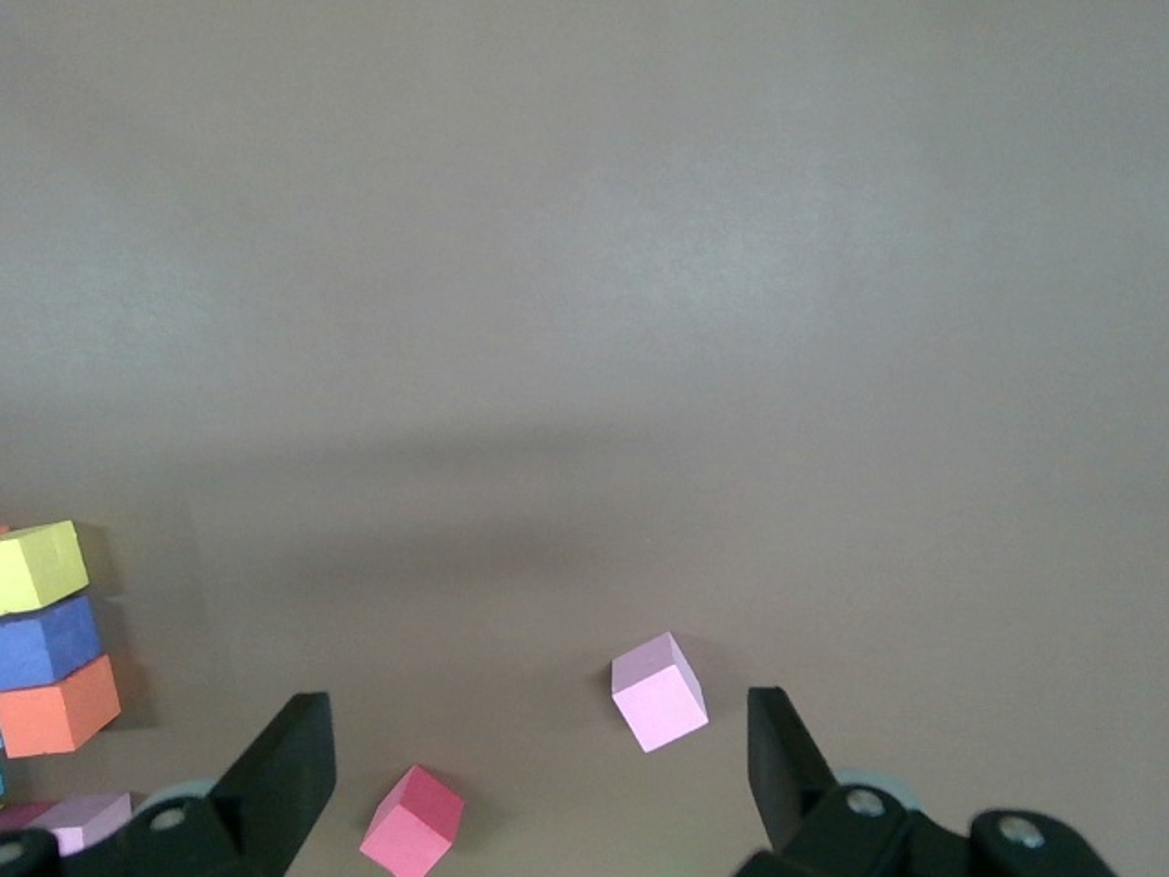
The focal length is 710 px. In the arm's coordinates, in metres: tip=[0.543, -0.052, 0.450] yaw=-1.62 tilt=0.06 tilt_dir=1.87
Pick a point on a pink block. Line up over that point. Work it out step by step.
Pink block: at (654, 684)
Going straight down, the gripper lands at: (599, 439)
Gap right in the picture ≈ 0.046 m
Gap up in the picture ≈ -0.195 m
Picture right, in the arm's axes = (cos(yaw), sin(yaw)) = (cos(-1.62), sin(-1.62)) = (-0.049, -0.999)
Picture up, in the arm's axes = (-sin(yaw), cos(yaw)) = (0.999, -0.049)
Move = gap right × picture right + gap up × picture up = 0.046 × (-0.049, -0.999) + (-0.195) × (0.999, -0.049) = (-0.197, -0.036) m
Target = tip + move = (0.543, -0.052) + (-0.197, -0.036) = (0.346, -0.088) m
Distance to move = √((-0.197)² + (-0.036)²) = 0.200 m
Lined up already (within 0.02 m)? 0.200 ≥ 0.02, so no
